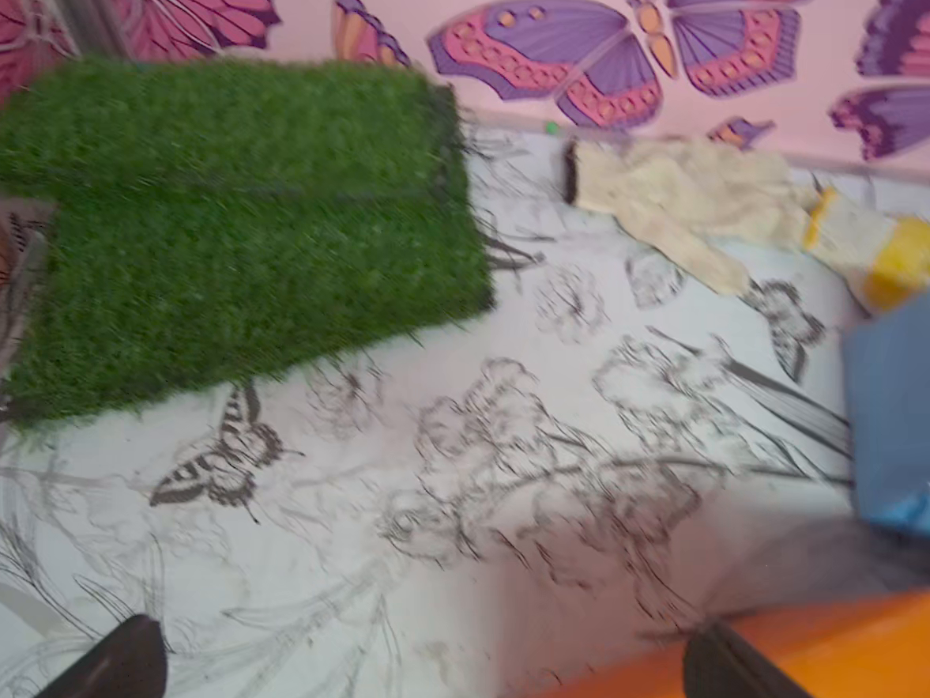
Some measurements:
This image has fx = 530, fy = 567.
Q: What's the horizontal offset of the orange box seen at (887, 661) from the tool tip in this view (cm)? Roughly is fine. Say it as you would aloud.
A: right eighteen centimetres
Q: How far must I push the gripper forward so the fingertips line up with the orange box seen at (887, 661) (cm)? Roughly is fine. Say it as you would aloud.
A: seven centimetres
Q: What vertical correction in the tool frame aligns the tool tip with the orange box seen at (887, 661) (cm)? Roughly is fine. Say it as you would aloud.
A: down ten centimetres
